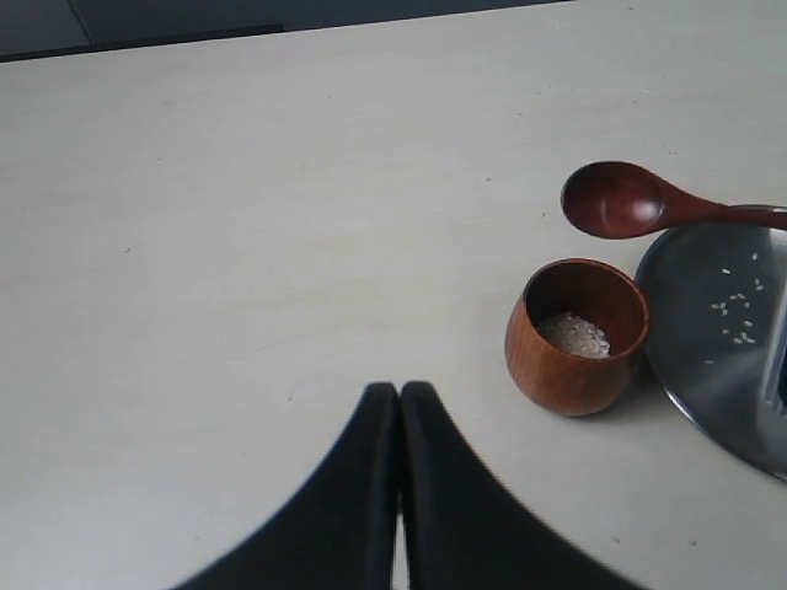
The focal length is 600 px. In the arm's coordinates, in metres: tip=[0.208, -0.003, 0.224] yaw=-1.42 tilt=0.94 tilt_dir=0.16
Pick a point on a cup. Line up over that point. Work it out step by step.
Cup: pixel (560, 368)
Where the gripper would land: (397, 580)
Offset right in the image ~ 0.087 m
Offset up in the image ~ 0.094 m
Image right, in the arm's axes = (cos(yaw), sin(yaw)) = (cos(-1.42), sin(-1.42)) = (0.150, -0.989)
Image up, in the arm's axes = (-sin(yaw), cos(yaw)) = (0.989, 0.150)
Move = offset right * image right + offset up * image up = 0.087 * (0.150, -0.989) + 0.094 * (0.989, 0.150) = (0.106, -0.072) m
New position = tip + move = (0.208, -0.003) + (0.106, -0.072) = (0.314, -0.075) m
Distance to move = sqrt(0.106**2 + (-0.072)**2) = 0.128 m
Lined up before the move (within 0.02 m)? 0.128 >= 0.02, so no
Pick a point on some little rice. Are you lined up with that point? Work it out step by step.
Little rice: pixel (576, 333)
Where the gripper would land: (397, 580)
Offset right in the image ~ 0.115 m
Offset up in the image ~ 0.138 m
Image right, in the arm's axes = (cos(yaw), sin(yaw)) = (cos(-1.42), sin(-1.42)) = (0.150, -0.989)
Image up, in the arm's axes = (-sin(yaw), cos(yaw)) = (0.989, 0.150)
Move = offset right * image right + offset up * image up = 0.115 * (0.150, -0.989) + 0.138 * (0.989, 0.150) = (0.154, -0.093) m
New position = tip + move = (0.208, -0.003) + (0.154, -0.093) = (0.362, -0.096) m
Distance to move = sqrt(0.154**2 + (-0.093)**2) = 0.180 m
Lined up (within 0.02 m)? 0.180 >= 0.02, so no
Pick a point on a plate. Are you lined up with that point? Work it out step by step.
Plate: pixel (715, 358)
Where the gripper would land: (397, 580)
Offset right in the image ~ 0.205 m
Offset up in the image ~ 0.128 m
Image right, in the arm's axes = (cos(yaw), sin(yaw)) = (cos(-1.42), sin(-1.42)) = (0.150, -0.989)
Image up, in the arm's axes = (-sin(yaw), cos(yaw)) = (0.989, 0.150)
Move = offset right * image right + offset up * image up = 0.205 * (0.150, -0.989) + 0.128 * (0.989, 0.150) = (0.157, -0.184) m
New position = tip + move = (0.208, -0.003) + (0.157, -0.184) = (0.365, -0.187) m
Distance to move = sqrt(0.157**2 + (-0.184)**2) = 0.242 m
Lined up (within 0.02 m)? 0.242 >= 0.02, so no
